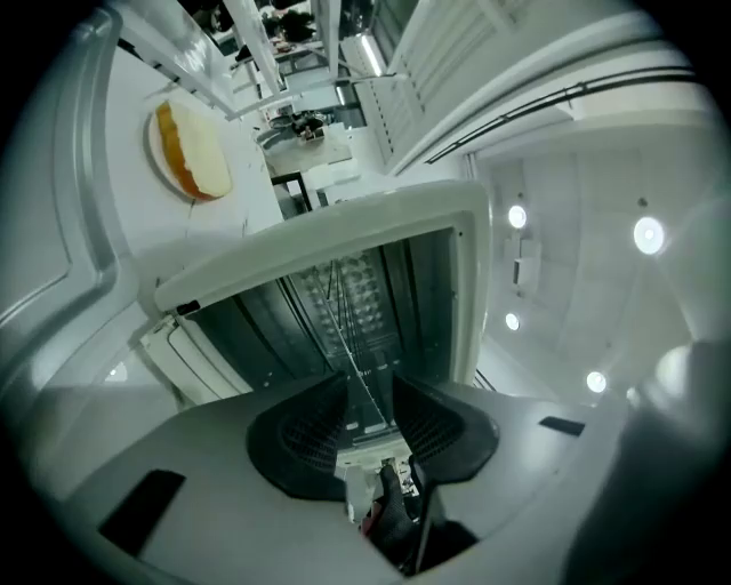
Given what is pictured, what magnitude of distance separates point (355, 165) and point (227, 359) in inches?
166.85

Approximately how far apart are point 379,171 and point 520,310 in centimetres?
502.8

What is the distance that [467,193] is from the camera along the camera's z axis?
0.289ft

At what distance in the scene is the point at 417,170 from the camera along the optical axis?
3634 millimetres

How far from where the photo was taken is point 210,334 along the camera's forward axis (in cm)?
11.3

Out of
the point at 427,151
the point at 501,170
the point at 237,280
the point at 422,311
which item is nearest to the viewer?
the point at 237,280

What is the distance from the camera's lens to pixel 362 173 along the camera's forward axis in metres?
3.484

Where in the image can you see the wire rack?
[343, 333]

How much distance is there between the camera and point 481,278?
0.114 metres

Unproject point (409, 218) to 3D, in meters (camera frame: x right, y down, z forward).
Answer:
(0.023, -0.040, 0.091)

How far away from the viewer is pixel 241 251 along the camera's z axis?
0.082 meters

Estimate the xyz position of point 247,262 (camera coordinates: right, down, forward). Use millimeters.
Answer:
(-68, -16, 84)

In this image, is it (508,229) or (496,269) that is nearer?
(508,229)

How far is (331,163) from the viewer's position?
3152 millimetres

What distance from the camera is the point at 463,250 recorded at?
108 mm

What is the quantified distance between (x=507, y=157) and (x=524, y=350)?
4.927 metres

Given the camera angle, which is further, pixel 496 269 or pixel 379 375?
pixel 496 269

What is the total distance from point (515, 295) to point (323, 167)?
562.5 cm
